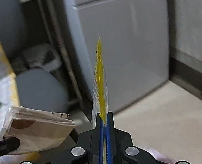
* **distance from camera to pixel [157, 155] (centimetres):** 39.1
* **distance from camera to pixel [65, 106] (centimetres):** 36.4
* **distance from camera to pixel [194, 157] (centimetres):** 60.0
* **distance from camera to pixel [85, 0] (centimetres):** 56.3
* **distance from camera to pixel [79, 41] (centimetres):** 69.4
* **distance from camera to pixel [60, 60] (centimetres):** 83.6
